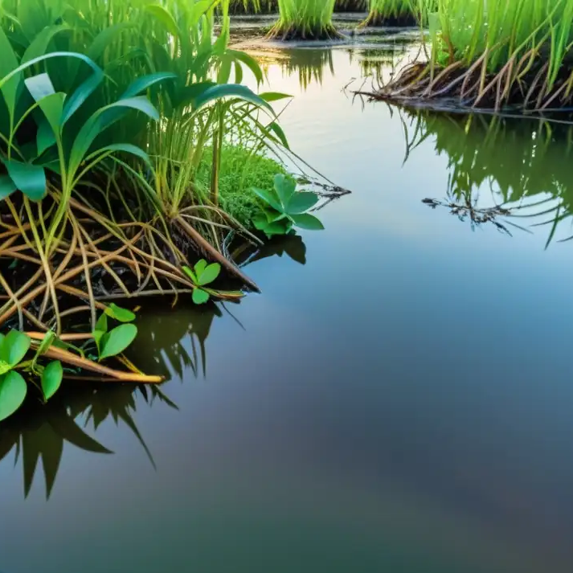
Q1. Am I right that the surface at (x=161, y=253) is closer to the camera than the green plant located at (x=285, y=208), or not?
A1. Yes.

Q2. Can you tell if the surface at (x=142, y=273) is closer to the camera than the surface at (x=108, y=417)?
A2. No.

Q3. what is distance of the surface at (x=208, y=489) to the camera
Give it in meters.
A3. 0.743 meters.

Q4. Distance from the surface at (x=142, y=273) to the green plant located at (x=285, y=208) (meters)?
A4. 0.363 meters.

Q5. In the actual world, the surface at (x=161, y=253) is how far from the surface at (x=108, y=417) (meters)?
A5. 0.378 meters.

